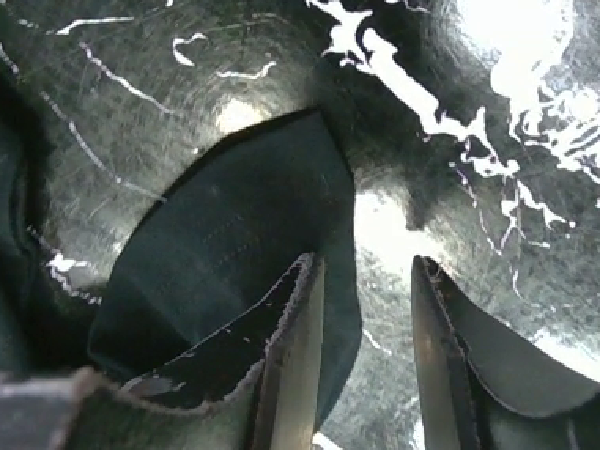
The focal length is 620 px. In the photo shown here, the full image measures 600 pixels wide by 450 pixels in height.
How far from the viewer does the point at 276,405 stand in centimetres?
8.1

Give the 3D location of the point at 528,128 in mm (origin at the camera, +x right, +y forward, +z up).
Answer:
(54, 140, 23)

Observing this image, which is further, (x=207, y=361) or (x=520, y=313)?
(x=520, y=313)

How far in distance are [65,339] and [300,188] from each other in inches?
3.44

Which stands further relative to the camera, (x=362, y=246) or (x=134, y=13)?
(x=362, y=246)

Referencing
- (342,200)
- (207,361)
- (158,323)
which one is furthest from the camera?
(158,323)

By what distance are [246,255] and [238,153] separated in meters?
0.03

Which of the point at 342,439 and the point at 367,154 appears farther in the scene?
the point at 342,439

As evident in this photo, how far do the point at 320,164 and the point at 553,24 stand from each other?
62 mm

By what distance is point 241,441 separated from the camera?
63 millimetres

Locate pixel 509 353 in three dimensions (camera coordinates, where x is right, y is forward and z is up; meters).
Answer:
(0.030, 0.087, -0.018)

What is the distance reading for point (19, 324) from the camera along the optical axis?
0.609ft

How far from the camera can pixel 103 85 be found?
0.15 meters

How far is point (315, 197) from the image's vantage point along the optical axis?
0.15 meters

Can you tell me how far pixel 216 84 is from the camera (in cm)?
14.4

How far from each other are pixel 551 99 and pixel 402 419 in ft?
0.36

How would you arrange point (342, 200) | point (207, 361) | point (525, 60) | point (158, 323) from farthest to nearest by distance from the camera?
point (158, 323) → point (342, 200) → point (525, 60) → point (207, 361)

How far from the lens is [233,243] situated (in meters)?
0.16

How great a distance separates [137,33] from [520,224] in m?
0.10

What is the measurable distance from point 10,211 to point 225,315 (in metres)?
0.06

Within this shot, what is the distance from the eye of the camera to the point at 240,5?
5.26 inches

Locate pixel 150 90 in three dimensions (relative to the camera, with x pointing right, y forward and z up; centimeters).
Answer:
(-3.4, 14.6, 3.1)

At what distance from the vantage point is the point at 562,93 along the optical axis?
0.14 meters
